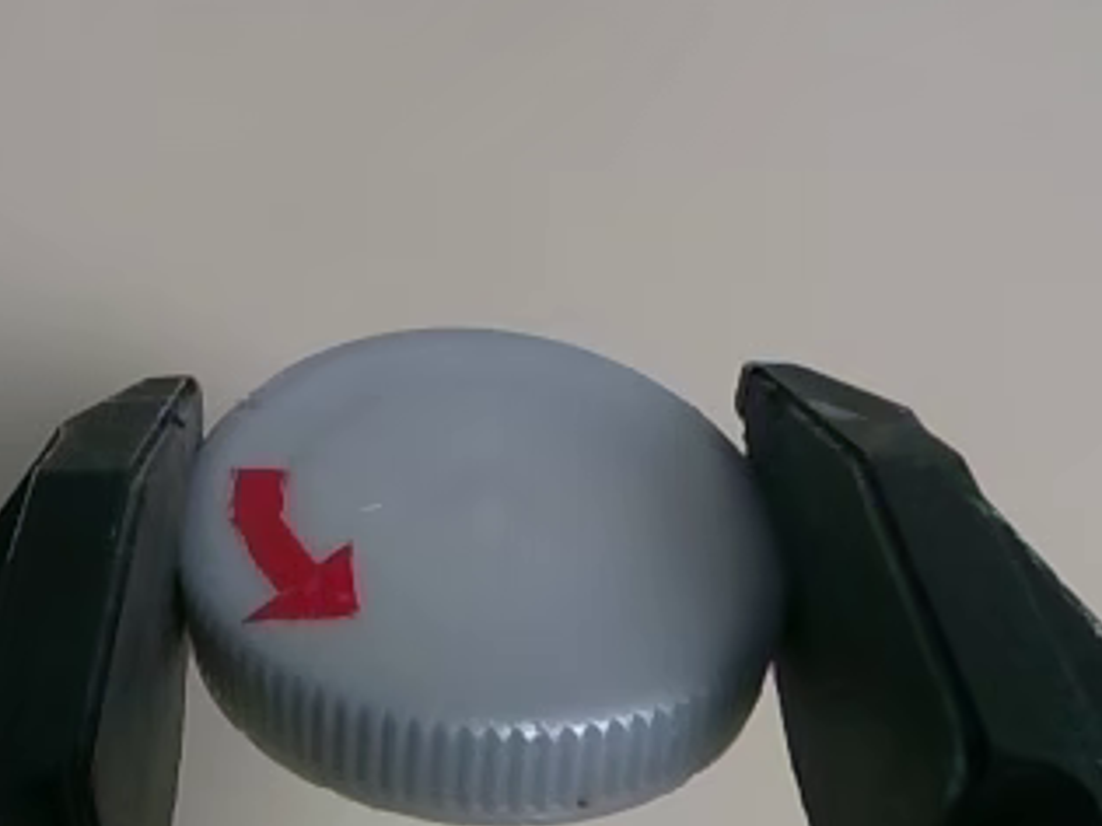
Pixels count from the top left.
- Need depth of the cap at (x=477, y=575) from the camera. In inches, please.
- ~4 in
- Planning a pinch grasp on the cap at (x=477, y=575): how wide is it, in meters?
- ~0.05 m
